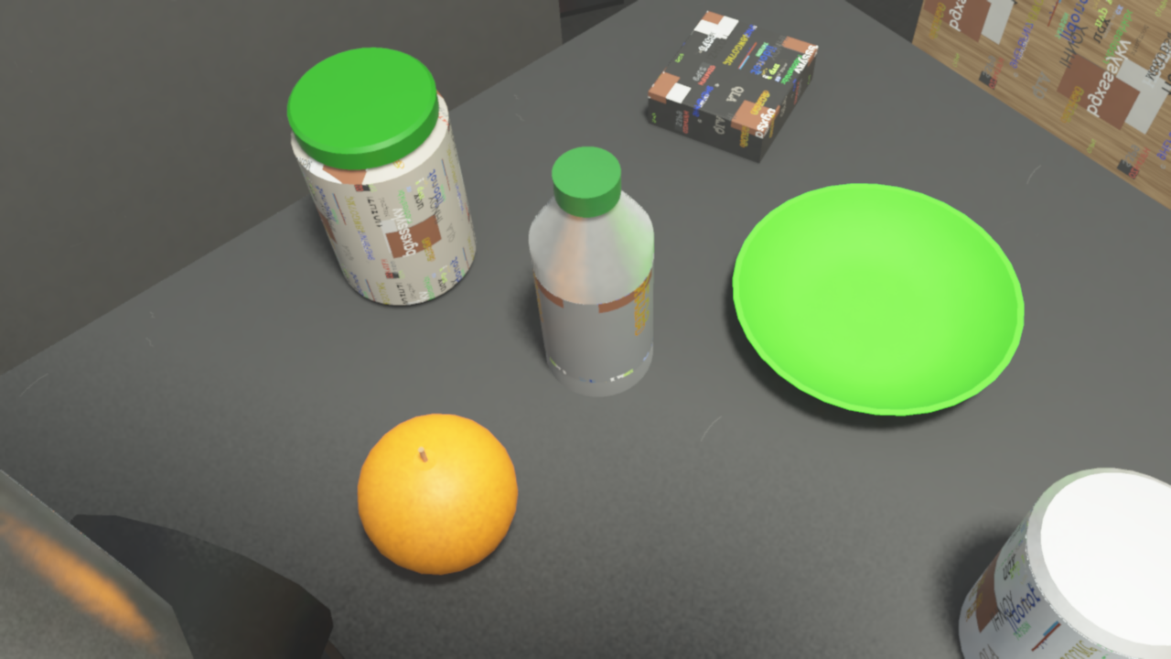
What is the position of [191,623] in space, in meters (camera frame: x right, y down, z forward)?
(-0.132, 0.099, 0.346)

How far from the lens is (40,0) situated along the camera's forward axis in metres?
0.728

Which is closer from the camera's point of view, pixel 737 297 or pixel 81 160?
pixel 737 297

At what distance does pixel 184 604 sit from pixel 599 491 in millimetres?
225

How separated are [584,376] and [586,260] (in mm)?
92

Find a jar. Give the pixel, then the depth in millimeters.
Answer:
[383,173], 501 millimeters

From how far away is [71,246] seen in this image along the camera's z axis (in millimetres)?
877

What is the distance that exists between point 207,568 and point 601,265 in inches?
8.19

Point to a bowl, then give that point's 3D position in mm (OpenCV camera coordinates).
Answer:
(878, 299), at (163, -17, 573)

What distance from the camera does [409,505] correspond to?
45.3cm

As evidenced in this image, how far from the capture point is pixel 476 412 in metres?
0.551

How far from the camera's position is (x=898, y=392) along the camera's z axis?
535mm

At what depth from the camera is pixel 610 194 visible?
1.461ft

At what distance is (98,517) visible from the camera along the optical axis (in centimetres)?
36.7

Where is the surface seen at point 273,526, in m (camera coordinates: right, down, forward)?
(-0.157, 0.099, 0.520)

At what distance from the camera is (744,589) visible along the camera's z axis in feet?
1.607

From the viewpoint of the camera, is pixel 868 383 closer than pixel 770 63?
Yes

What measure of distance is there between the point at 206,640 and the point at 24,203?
0.608 m

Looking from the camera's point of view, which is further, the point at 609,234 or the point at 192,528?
the point at 192,528
